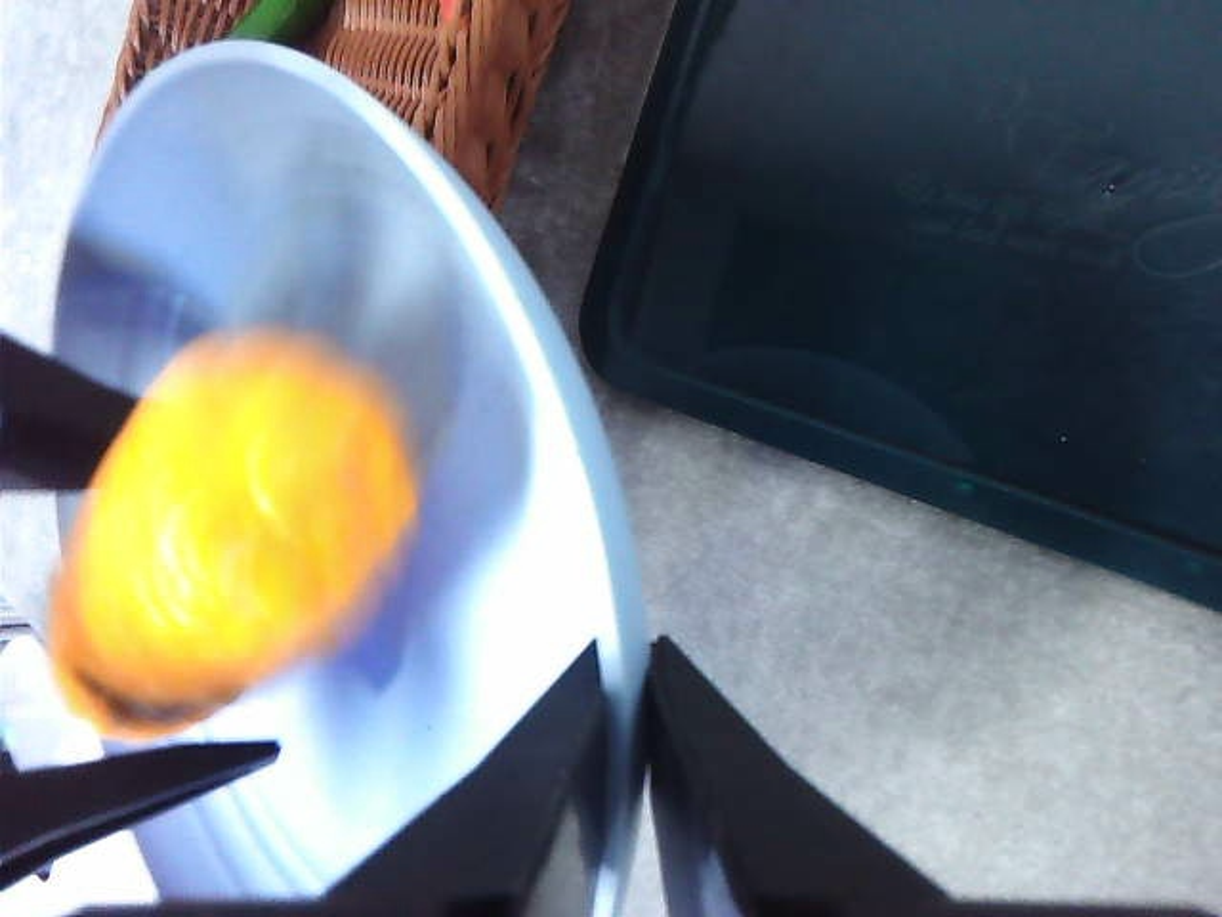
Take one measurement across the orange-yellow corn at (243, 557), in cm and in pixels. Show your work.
Real span ≈ 5.7 cm
Edge pixels: (97, 468), (352, 623)
Apparent span = √((352 − 97)² + (623 − 468)²) = 298 px
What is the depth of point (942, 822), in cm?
20.8
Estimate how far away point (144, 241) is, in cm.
18.3
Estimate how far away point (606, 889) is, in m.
0.100
